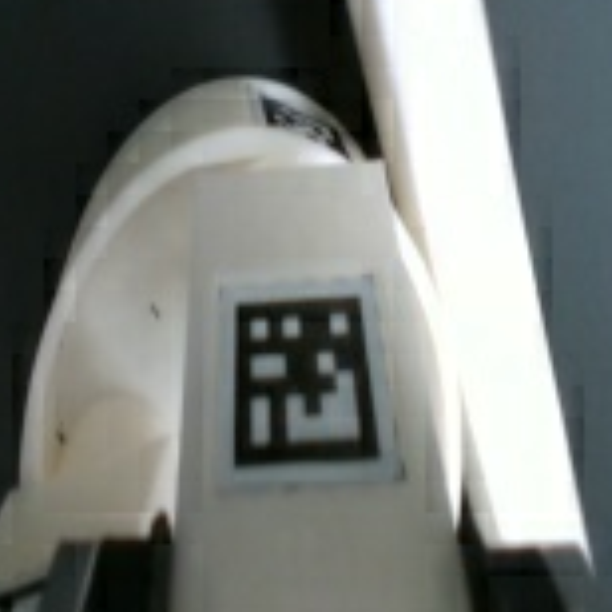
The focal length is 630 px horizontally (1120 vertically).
Q1. How far away from the viewer does pixel (77,156) sit?
A1. About 15 centimetres.

Q2. How far away from the viewer does pixel (447,17) sit?
A2. About 13 centimetres.

Q3. How far away from the viewer does pixel (470,236) sit?
A3. About 14 centimetres.

Q4. How far away from the viewer does pixel (33,240) sit?
A4. About 15 centimetres.

Q5. How far away from the viewer does pixel (81,1) sit?
A5. About 14 centimetres.

Q6. How far away from the viewer does pixel (570,9) sit?
A6. About 16 centimetres.

